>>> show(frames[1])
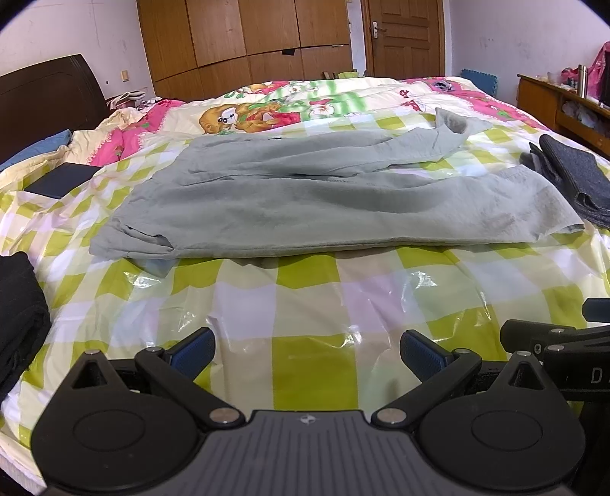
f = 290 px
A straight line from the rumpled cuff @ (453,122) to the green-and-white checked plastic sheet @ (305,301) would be 51 centimetres long.
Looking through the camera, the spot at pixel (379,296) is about 22 centimetres away.
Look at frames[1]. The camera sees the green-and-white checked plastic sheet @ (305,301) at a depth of 22 centimetres.
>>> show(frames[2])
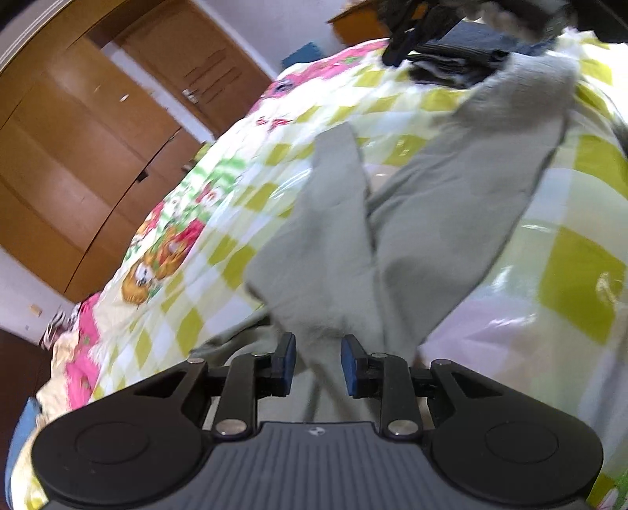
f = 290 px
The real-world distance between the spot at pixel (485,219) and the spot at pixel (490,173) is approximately 6 centimetres.
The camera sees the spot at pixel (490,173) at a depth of 21 centimetres.
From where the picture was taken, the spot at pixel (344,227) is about 27 centimetres away.
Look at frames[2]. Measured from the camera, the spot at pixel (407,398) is 7 centimetres away.
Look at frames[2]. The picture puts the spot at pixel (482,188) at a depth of 20 centimetres.
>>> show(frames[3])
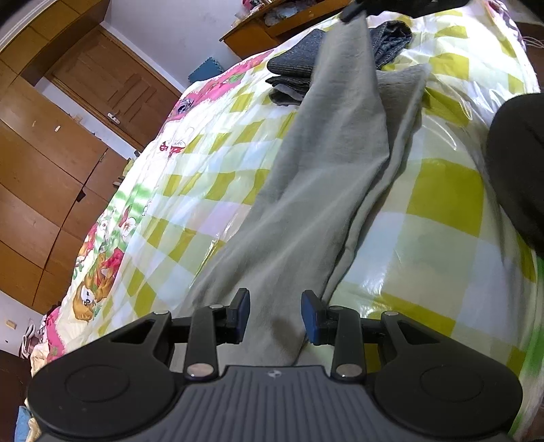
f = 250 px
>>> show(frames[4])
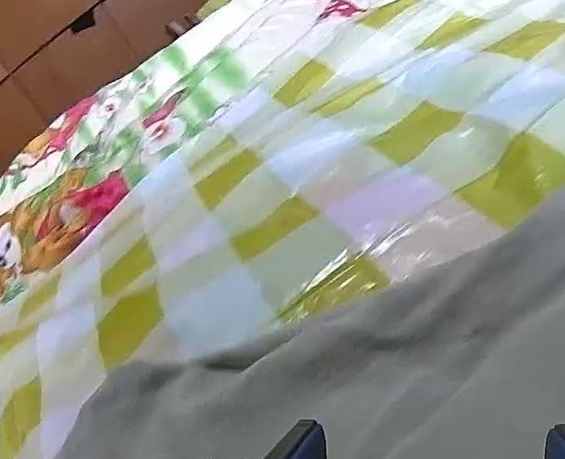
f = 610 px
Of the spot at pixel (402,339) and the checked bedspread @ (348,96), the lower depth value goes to the spot at pixel (402,339).
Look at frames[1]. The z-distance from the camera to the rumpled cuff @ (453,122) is 48 centimetres.
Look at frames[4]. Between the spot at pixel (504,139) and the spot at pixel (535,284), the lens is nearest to the spot at pixel (535,284).
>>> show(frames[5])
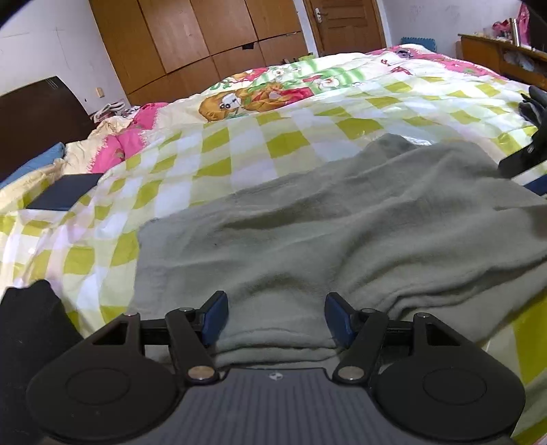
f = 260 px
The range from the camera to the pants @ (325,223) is 19 centimetres.
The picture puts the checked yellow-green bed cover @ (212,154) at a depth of 39 centimetres.
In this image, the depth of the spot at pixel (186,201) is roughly 29 centimetres.
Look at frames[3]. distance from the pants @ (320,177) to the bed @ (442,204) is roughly 10 centimetres
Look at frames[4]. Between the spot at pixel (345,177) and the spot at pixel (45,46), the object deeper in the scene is the spot at pixel (45,46).
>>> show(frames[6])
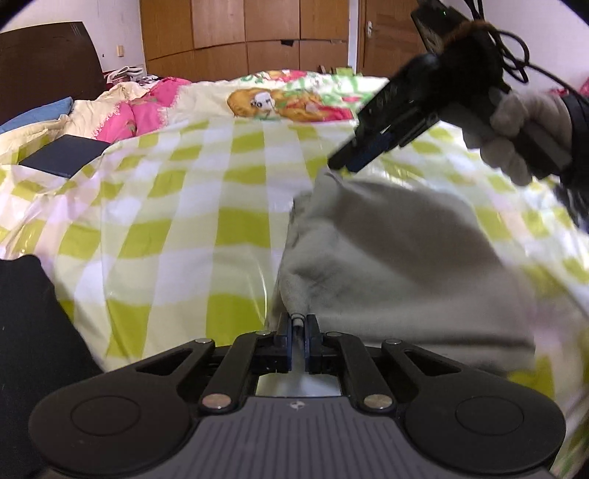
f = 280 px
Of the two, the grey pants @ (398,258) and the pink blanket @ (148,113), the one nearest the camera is the grey pants.
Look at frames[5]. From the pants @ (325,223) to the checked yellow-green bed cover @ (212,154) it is 27 centimetres.
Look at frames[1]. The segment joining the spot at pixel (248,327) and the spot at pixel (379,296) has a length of 10 centimetres.
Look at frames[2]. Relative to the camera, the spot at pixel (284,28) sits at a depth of 197 centimetres.
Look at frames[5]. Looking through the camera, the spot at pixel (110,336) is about 7 centimetres away.
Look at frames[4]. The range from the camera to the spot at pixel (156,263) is 45 centimetres.
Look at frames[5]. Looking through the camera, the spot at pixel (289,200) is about 22 centimetres away.
